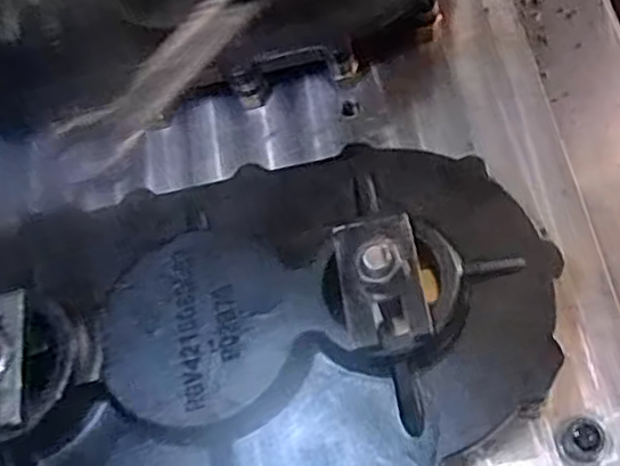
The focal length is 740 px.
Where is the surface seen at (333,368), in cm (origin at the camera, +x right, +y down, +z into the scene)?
(1.4, 7.7, 42.1)

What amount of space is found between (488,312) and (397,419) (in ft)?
0.267

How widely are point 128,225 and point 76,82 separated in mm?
172

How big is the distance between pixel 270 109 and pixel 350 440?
0.866ft

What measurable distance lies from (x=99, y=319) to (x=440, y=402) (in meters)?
0.198

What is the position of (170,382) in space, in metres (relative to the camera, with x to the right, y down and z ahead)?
(-0.074, 0.082, 0.420)

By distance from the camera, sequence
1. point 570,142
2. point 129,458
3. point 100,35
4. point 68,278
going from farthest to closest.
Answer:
point 100,35 > point 570,142 > point 68,278 > point 129,458

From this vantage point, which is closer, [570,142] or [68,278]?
[68,278]

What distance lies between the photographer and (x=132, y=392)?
0.420m

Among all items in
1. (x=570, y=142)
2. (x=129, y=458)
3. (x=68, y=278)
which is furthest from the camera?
(x=570, y=142)

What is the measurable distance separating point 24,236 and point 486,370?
0.957 feet

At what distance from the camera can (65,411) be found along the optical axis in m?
0.420

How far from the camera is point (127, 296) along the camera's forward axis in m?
0.448

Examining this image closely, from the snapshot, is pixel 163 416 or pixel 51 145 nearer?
pixel 163 416

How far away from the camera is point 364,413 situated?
0.409 m

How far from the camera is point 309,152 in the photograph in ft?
1.772

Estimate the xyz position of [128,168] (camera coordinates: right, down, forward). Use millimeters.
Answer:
(-130, -47, 569)

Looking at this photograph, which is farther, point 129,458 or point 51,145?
point 51,145

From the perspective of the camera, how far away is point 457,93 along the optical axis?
0.541 metres

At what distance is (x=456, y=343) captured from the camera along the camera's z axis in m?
0.416

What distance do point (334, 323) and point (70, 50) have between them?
328 mm

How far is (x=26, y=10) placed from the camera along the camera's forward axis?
0.598 metres

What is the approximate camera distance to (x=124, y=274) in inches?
17.96
